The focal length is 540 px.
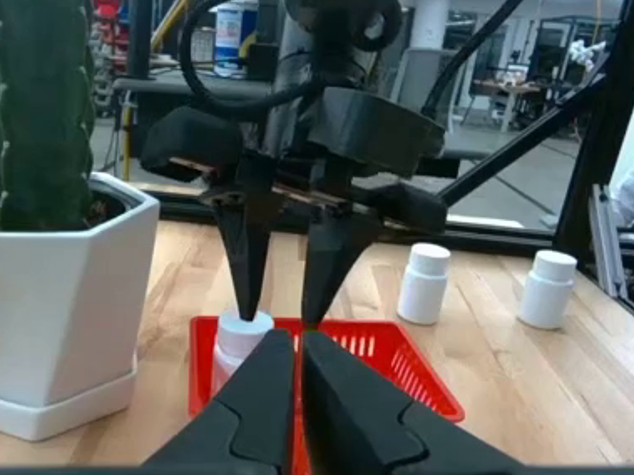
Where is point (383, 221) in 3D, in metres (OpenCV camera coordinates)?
(0.042, -0.010, 0.360)

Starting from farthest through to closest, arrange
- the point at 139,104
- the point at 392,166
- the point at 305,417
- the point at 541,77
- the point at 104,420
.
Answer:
1. the point at 541,77
2. the point at 139,104
3. the point at 104,420
4. the point at 392,166
5. the point at 305,417

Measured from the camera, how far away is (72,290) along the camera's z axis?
296 millimetres

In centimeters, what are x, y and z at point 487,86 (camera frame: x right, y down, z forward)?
(106.4, -95.6, 362.7)

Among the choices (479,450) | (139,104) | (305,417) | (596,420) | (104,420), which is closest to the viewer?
(479,450)

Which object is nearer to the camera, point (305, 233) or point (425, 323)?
point (425, 323)

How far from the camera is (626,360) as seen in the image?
1.817ft

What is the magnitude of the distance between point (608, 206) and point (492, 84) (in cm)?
310.3

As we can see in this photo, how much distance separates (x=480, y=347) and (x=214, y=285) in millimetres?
276

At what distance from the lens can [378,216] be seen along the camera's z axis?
0.35 m

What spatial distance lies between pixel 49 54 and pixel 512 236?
68.9cm

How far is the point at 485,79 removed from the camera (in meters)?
3.63

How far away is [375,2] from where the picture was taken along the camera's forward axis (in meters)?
0.27

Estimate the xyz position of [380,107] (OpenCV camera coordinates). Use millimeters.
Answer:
(29, -61, 266)

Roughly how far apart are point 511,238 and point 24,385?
2.193 ft

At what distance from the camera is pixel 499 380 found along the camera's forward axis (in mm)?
488

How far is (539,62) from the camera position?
3.59 m

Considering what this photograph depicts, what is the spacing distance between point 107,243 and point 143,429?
13.9 centimetres

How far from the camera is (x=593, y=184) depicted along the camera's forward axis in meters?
0.76

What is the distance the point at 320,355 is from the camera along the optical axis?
0.09m

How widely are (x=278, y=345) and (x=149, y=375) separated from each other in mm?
354

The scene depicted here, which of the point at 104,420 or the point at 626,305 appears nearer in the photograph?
the point at 104,420

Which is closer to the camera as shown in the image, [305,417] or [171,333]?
[305,417]
